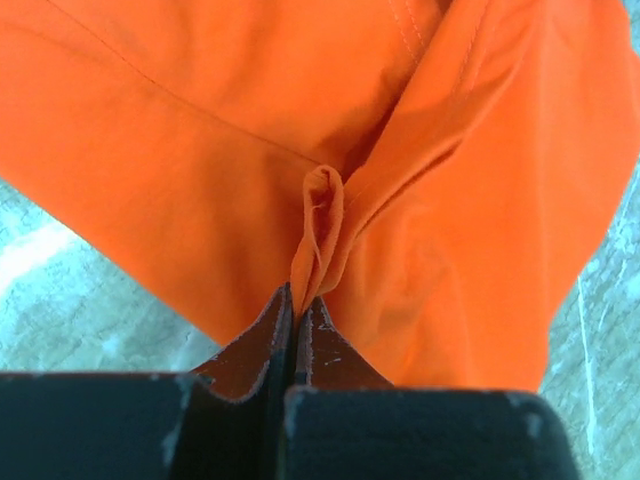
Between the surface at (590,5) and the surface at (620,296), which is nearer the lens? Reply in plain English. Of the surface at (620,296) and the surface at (590,5), the shallower in depth is the surface at (590,5).
What's the z-distance of the surface at (543,385) from the camera? Reply in plain English. Seen from the camera, the surface at (543,385) lies at a depth of 254 mm.
Please determine how far apart the surface at (620,296) and the surface at (134,456) are. Reply in plain English. The distance of the surface at (620,296) from the surface at (134,456) is about 313 mm.
Give an estimate of the distance between the surface at (146,5) and the surface at (271,5). Reply in plain English. The actual distance between the surface at (146,5) and the surface at (271,5) is close to 47 mm.
What distance is there between the surface at (543,385) and the surface at (590,5)? Reply in plain English. A string stretched from the surface at (543,385) to the surface at (590,5) would measure 202 mm.
What is the depth value of the surface at (146,5)? Reply in plain English. The surface at (146,5) sits 164 mm from the camera.
